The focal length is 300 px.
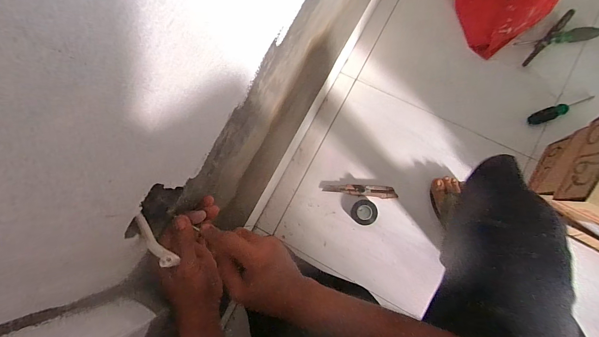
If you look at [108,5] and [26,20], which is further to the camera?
[108,5]

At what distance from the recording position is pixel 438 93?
1001mm

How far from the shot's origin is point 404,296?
75.7cm

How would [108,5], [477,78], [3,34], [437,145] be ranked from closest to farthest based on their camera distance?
[3,34] → [108,5] → [437,145] → [477,78]

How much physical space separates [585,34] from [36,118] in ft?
3.709

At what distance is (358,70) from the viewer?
2.841ft

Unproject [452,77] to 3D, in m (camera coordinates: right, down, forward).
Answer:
(0.484, -0.287, 0.943)

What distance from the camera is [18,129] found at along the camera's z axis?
0.535 ft

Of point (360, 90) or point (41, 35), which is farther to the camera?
point (360, 90)

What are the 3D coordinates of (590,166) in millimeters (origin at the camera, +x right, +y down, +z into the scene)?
(508, -3, 522)

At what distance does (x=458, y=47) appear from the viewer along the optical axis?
0.907m

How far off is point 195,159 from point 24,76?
0.686 feet

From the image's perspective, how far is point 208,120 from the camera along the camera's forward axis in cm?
34.3

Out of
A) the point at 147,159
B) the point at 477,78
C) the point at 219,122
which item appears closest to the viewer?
the point at 147,159

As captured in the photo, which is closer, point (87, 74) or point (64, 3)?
point (64, 3)

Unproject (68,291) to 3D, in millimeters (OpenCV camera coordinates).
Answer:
(-204, 109, 264)

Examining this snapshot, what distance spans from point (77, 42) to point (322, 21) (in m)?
0.432

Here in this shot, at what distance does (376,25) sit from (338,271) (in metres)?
0.703

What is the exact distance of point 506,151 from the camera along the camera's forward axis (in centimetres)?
85.2

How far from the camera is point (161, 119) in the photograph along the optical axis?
267 mm

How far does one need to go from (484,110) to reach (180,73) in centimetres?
92.5

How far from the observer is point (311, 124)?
0.849 metres

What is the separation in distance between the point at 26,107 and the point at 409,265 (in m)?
0.792
